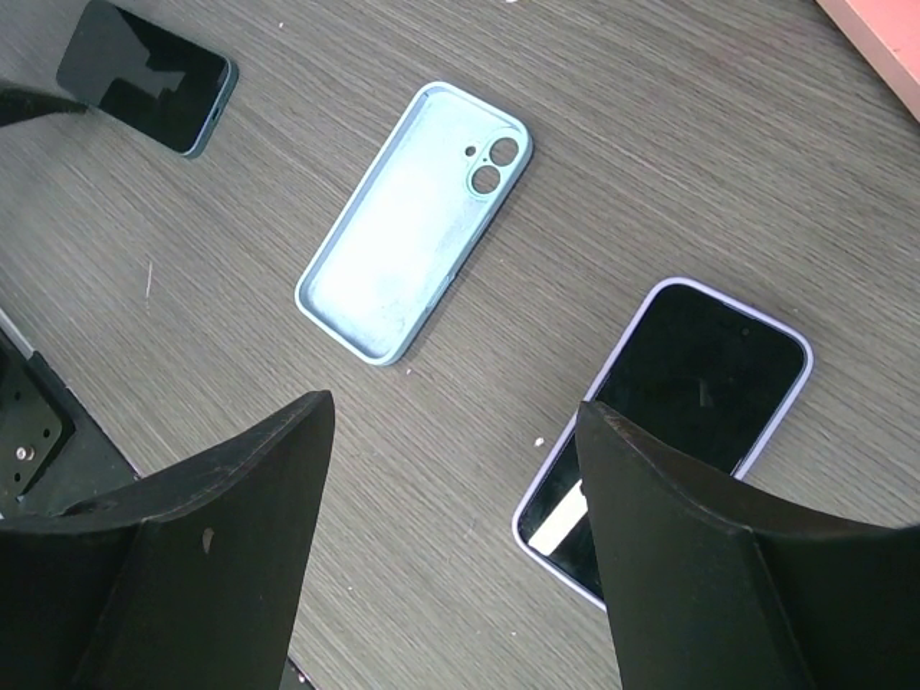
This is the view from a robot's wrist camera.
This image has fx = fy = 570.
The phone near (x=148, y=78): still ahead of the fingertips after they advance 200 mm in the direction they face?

Yes.

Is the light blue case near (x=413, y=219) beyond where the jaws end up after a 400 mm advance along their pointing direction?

No.

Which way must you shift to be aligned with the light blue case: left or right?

Hmm, left.

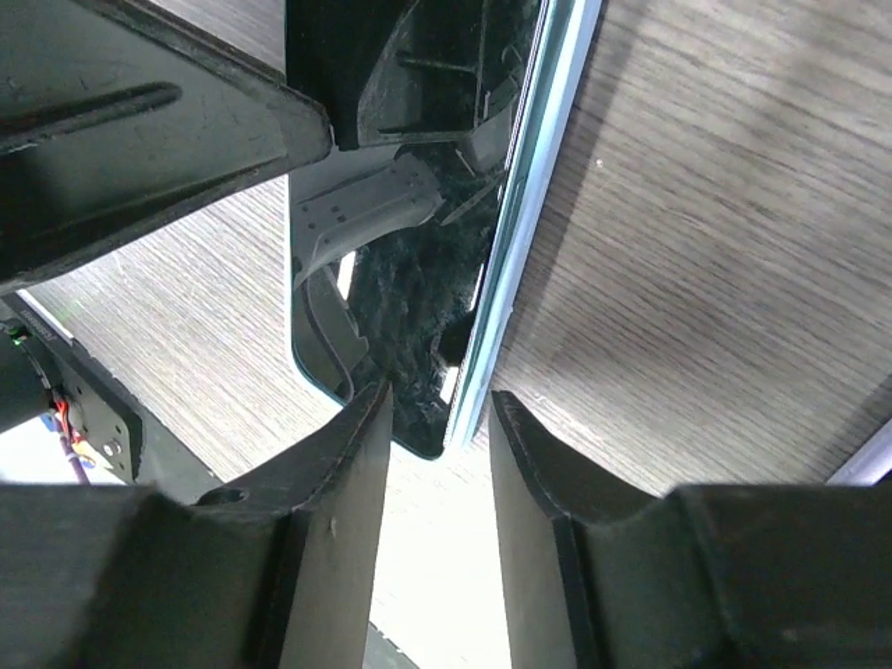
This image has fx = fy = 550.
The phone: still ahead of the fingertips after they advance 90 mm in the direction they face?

No.

